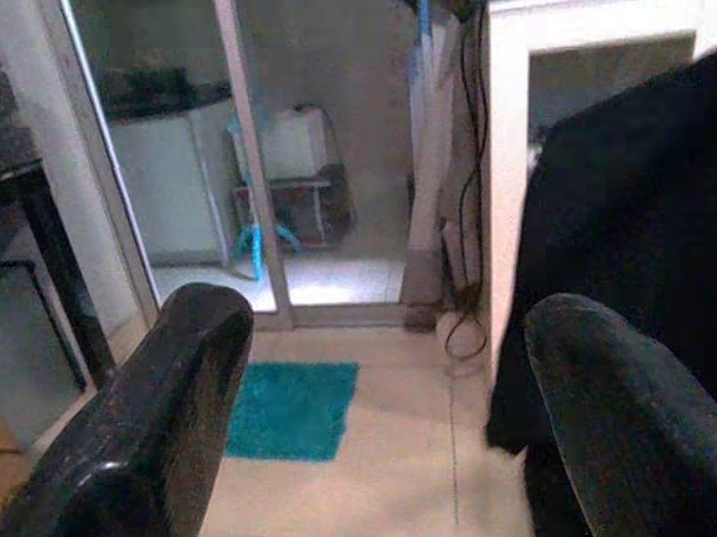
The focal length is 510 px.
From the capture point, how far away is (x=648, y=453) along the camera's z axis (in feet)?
0.22

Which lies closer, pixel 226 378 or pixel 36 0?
pixel 226 378

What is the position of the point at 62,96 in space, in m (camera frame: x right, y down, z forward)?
(-0.729, -0.425, 1.230)

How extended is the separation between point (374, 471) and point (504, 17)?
82.3 centimetres

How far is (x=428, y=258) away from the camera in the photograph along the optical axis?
44.47 inches

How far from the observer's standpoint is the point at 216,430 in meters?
0.08

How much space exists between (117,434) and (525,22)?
829 millimetres

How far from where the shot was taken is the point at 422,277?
1149 mm

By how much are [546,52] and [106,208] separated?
114.7 cm

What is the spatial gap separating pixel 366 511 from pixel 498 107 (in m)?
0.73

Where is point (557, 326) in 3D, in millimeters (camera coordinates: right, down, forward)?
(36, 11, 92)

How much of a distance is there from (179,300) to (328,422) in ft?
3.51

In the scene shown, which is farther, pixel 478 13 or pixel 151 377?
pixel 478 13

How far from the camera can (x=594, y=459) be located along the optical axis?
79 millimetres

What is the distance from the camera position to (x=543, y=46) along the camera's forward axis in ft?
2.48

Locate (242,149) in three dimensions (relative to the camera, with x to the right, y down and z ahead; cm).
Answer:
(-29.4, -30.0, 127.8)

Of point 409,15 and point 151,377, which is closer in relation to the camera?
point 151,377

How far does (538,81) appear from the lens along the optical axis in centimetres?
79.4

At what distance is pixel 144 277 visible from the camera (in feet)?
4.75

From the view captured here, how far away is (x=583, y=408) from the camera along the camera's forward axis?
0.08 m

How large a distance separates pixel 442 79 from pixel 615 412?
1.01 meters
